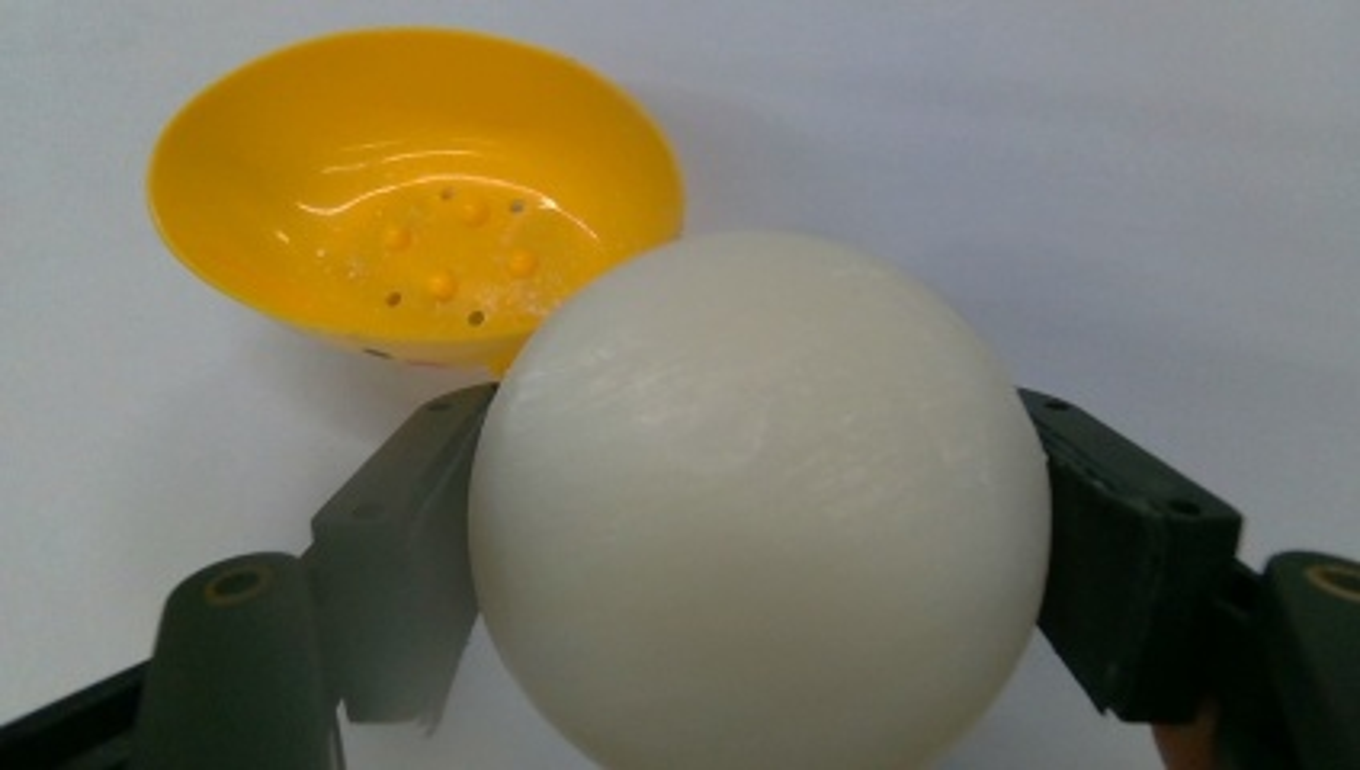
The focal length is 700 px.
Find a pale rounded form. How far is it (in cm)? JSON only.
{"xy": [761, 479], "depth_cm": 6.8}
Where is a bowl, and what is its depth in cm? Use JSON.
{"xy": [408, 178], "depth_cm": 18.2}
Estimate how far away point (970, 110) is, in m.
0.193
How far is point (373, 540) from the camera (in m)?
0.065
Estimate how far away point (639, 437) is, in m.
0.070
